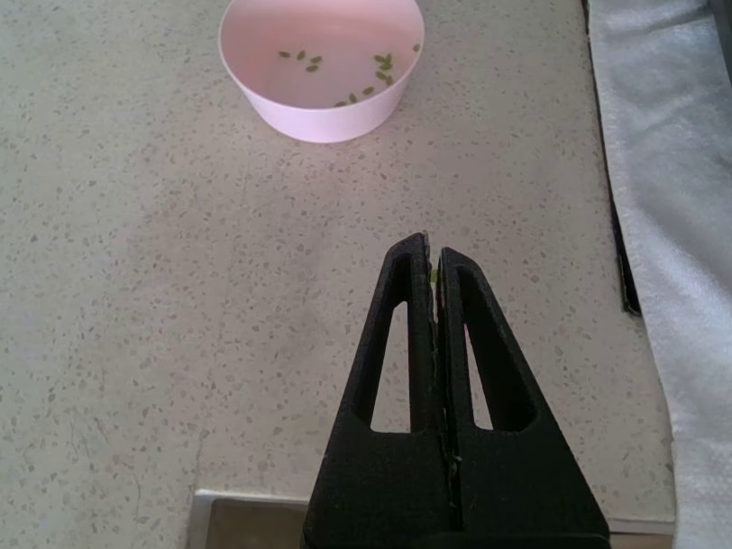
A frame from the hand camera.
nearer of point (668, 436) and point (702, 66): point (668, 436)
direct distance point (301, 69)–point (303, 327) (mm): 179
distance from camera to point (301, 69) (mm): 389
